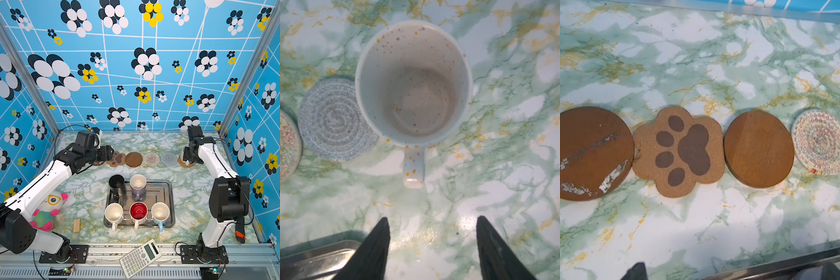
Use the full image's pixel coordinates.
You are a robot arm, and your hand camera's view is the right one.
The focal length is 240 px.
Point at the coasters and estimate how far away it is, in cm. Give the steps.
Location: (759, 148)
Opposite edges: (741, 114), (776, 184)
Apparent span = sqrt((776 - 741)**2 + (184 - 114)**2) = 78 px
Real span ~ 11.0 cm
Distance from the camera = focal length * real span / apparent span = 240 * 11.0 / 78 = 33.8 cm
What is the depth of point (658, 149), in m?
0.323
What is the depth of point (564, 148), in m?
0.289
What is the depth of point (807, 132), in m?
0.388
